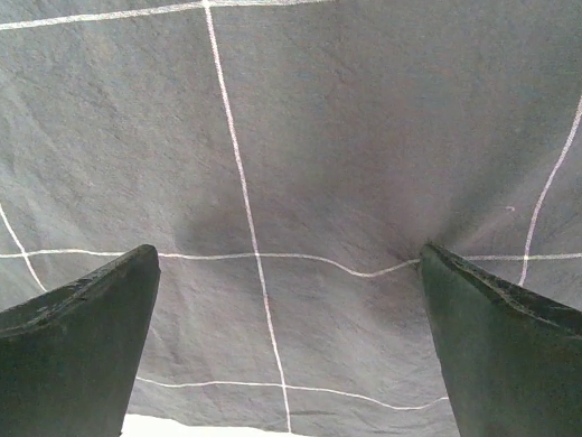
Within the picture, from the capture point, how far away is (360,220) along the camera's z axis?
0.15 meters

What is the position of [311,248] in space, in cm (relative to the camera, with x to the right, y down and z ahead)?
(0.7, 1.1, 15.7)

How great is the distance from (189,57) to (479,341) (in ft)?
0.34

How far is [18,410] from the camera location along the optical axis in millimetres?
74

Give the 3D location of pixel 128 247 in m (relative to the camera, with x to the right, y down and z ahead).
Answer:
(-0.064, 0.011, 0.173)

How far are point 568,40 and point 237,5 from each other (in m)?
0.08

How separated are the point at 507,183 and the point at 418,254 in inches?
1.51

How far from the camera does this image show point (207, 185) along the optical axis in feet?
0.48

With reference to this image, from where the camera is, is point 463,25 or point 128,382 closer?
point 463,25

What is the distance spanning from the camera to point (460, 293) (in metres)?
0.12

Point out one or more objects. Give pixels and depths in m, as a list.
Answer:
- cloth (301, 103): 0.123 m

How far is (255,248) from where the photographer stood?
16.2cm

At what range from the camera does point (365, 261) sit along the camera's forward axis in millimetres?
157

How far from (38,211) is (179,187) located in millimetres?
63

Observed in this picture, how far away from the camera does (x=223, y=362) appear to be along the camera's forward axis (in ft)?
0.70

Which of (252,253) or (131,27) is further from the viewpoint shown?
(252,253)

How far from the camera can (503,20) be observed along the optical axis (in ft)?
0.33

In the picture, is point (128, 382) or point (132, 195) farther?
point (132, 195)
